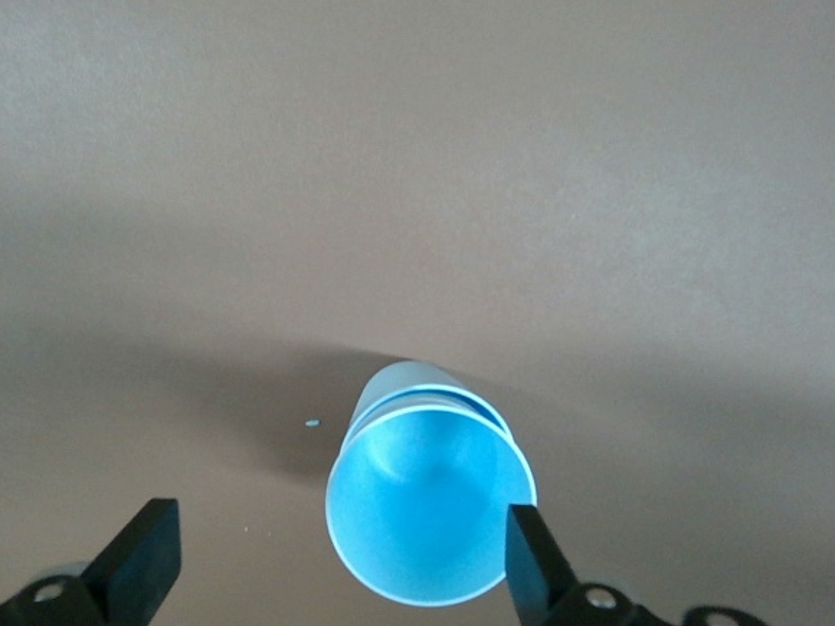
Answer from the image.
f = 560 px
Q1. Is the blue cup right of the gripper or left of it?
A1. Right.

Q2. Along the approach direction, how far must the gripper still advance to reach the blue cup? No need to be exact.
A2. 14 cm.

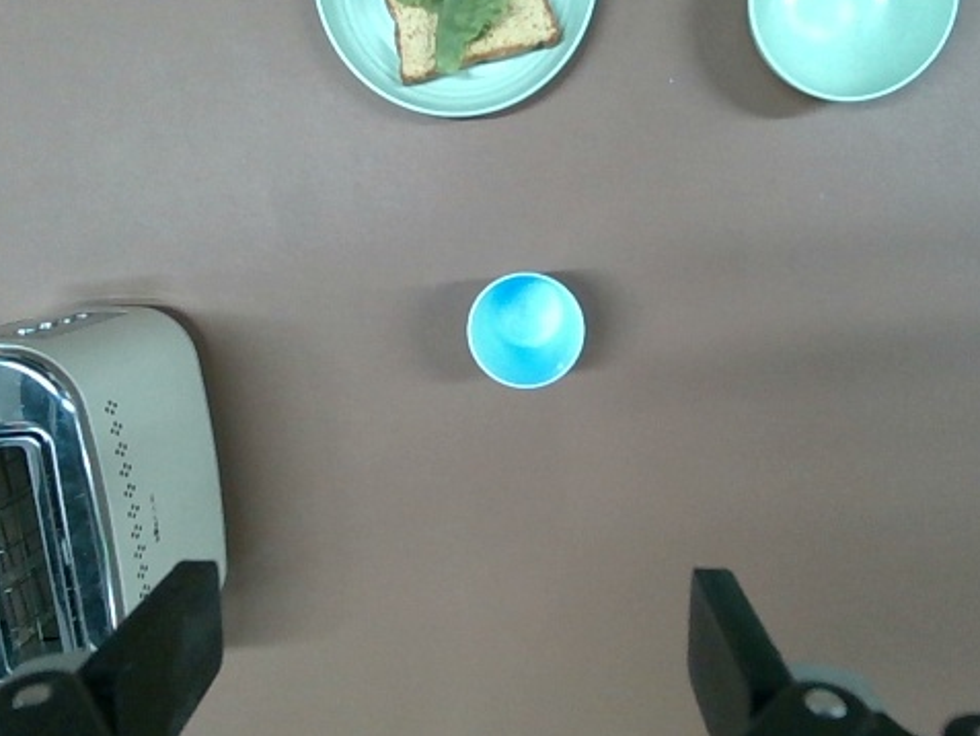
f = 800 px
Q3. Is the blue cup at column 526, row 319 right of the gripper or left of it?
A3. Right.

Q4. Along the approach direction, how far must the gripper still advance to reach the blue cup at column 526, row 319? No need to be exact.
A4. 43 cm.

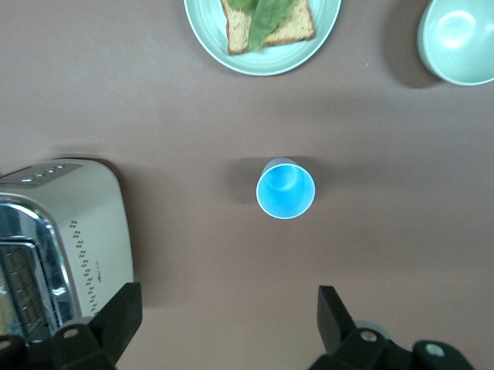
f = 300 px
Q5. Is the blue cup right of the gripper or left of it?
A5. Right.

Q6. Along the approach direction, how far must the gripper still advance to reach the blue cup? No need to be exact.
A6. 31 cm.

